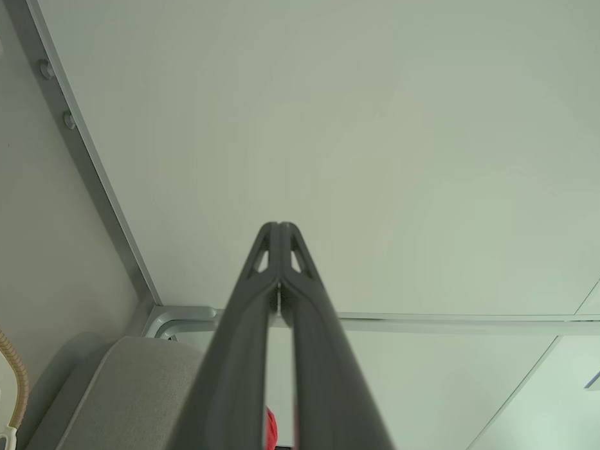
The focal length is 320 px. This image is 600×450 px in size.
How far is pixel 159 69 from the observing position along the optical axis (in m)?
0.51

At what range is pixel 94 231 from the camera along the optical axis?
0.70 metres

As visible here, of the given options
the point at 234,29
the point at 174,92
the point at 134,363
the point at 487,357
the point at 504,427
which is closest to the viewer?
the point at 234,29

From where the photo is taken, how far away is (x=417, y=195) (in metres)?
0.64

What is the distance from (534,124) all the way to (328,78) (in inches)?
13.89

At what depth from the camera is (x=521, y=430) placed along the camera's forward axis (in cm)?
122.4

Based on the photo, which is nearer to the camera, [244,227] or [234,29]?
[234,29]

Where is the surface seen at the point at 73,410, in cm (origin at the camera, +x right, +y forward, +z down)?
(-40.7, 52.1, 33.8)

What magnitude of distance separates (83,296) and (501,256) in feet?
3.09

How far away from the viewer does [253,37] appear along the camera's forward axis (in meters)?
0.48

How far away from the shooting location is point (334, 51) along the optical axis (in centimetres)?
48.7

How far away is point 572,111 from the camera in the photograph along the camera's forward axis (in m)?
0.52

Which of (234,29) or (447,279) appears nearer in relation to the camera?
(234,29)

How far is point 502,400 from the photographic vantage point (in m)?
1.12

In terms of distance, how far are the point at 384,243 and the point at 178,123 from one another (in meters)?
0.51

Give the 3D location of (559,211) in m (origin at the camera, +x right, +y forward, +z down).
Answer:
(0.509, 0.642, -0.028)

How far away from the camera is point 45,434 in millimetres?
499

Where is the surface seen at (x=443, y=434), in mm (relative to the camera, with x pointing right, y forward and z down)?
(574, 1302, 843)

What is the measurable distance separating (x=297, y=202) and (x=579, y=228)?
1.879 feet

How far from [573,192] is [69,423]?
39.58 inches

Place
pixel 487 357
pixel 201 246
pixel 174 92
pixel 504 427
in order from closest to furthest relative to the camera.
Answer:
pixel 174 92 < pixel 201 246 < pixel 487 357 < pixel 504 427

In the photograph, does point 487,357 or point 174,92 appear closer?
point 174,92

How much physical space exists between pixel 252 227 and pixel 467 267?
1.648ft
